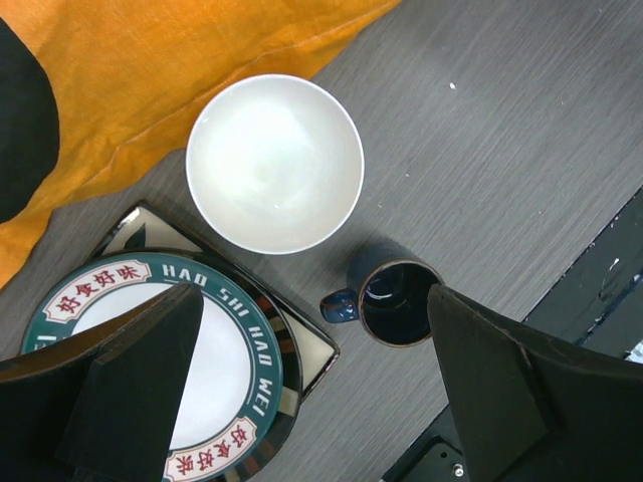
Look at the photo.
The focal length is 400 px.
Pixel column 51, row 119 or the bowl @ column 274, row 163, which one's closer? Pixel column 51, row 119.
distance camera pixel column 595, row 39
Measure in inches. 12.7 inches.
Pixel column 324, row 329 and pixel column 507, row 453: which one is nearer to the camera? Pixel column 507, row 453.
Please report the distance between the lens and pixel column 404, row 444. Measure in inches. 14.9 inches.
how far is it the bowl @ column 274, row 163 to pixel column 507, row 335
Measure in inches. 9.7 inches.
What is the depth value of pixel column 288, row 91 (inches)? 10.4 inches.
